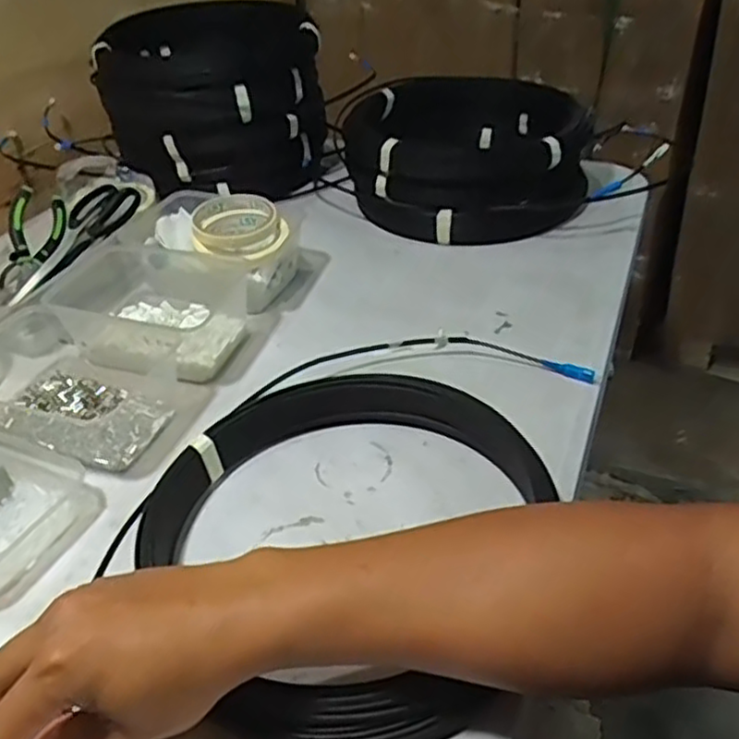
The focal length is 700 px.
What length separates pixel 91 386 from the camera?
635mm

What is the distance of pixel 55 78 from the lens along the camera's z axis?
3.365ft

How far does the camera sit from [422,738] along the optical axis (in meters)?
0.377

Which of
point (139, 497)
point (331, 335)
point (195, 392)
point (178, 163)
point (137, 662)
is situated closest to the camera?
point (137, 662)

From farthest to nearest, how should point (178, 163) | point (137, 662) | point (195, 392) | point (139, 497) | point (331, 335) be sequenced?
point (178, 163) > point (331, 335) > point (195, 392) > point (139, 497) > point (137, 662)

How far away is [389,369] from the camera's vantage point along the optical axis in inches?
24.72

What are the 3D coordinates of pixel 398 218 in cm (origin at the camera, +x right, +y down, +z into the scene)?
(3.4, -17.5, 81.3)

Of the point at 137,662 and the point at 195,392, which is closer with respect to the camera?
the point at 137,662

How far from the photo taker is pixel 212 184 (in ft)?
2.856

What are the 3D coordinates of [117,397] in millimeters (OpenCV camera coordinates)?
(-224, 25, 625)

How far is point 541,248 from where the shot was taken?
775 millimetres

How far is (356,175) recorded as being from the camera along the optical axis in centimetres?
85.0

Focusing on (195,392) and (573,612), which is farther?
(195,392)

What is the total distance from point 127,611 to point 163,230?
0.512m

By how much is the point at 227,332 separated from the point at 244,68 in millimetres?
407

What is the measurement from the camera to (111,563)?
1.433ft

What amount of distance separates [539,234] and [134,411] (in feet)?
1.545

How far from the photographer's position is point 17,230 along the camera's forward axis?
2.403 ft

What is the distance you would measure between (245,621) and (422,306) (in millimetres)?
429

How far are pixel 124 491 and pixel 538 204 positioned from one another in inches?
20.30

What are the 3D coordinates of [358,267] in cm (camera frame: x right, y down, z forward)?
(-1.2, -11.1, 76.4)

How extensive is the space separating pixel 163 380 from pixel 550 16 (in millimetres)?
1072

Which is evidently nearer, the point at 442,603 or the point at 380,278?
the point at 442,603
